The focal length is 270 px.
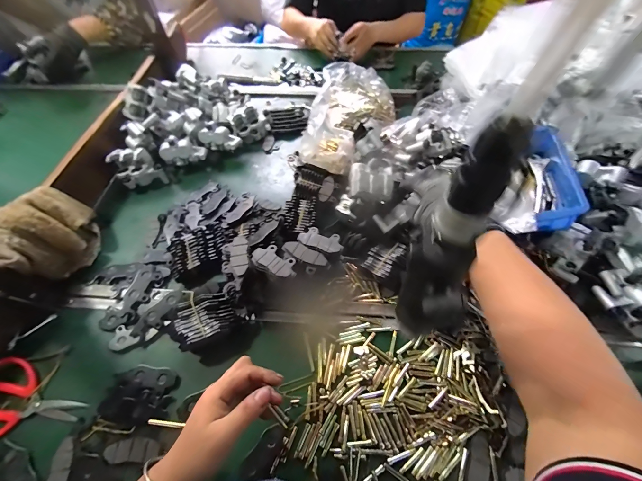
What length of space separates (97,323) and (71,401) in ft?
0.37

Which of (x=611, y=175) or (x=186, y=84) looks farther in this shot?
(x=186, y=84)

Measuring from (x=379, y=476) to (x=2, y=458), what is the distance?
496 millimetres

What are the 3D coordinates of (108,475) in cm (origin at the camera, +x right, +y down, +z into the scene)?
(-27.6, 30.5, 35.1)

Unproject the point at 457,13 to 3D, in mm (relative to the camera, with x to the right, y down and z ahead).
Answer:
(869, -1451, 1728)

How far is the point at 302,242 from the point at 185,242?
0.23 m

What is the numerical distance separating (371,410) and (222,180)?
54.1 cm

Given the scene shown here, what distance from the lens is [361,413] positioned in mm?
383

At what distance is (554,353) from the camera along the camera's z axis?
0.23 metres

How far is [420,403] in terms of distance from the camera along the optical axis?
1.271 ft

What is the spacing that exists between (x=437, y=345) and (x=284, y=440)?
0.859 ft

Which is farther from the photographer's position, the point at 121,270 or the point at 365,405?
the point at 121,270

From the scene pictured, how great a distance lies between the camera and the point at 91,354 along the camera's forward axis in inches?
17.00

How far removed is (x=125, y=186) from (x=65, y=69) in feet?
2.29

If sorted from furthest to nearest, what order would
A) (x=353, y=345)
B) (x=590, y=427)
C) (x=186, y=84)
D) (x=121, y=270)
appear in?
(x=186, y=84), (x=121, y=270), (x=353, y=345), (x=590, y=427)

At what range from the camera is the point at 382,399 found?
1.273 feet

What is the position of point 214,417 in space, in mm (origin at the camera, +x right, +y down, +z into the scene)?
(-103, 172, 262)

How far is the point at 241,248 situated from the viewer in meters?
0.43

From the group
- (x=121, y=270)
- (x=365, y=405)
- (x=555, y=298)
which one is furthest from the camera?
(x=121, y=270)

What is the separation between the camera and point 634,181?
1.395 ft

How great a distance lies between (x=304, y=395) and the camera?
39.4 cm

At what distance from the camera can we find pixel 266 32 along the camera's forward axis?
223.3 cm
